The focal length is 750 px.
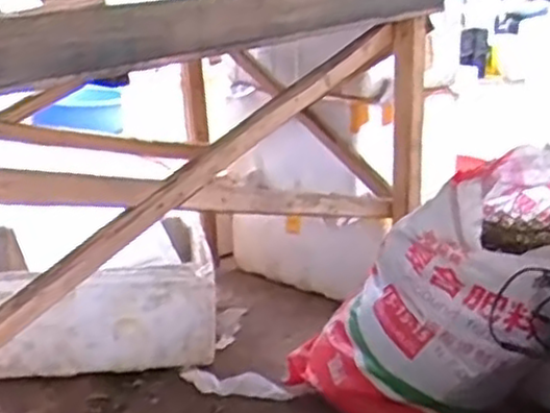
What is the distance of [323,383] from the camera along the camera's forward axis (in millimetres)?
1561

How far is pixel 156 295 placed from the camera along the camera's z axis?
1696 millimetres

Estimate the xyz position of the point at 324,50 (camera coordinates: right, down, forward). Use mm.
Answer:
(123, -388, 1874)

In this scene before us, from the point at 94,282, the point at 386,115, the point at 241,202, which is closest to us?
the point at 241,202

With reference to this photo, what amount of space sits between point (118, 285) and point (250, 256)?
24.89 inches

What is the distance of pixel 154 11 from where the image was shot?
3.513ft

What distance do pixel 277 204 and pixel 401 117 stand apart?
0.375 metres

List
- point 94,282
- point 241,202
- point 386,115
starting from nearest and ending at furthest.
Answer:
point 241,202
point 94,282
point 386,115

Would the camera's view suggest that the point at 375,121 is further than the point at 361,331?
Yes

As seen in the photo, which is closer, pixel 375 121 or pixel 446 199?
pixel 446 199

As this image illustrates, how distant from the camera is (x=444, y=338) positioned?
53.29 inches

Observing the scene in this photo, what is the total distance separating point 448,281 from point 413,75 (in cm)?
50.9

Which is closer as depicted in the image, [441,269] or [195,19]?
[195,19]

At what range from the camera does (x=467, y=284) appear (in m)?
1.283

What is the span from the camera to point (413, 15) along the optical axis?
1583 mm

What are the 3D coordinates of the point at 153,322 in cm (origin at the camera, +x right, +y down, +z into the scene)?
(-27.8, 26.6, 172.4)

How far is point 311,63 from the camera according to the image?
6.333 ft

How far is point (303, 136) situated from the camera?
2.010 m

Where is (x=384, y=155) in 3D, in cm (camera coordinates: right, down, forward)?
(27.0, -12.4, 185.7)

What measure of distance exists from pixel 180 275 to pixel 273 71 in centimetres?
64.7

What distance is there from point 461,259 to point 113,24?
2.205 feet

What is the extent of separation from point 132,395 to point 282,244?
25.25 inches

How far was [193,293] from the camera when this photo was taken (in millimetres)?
1706
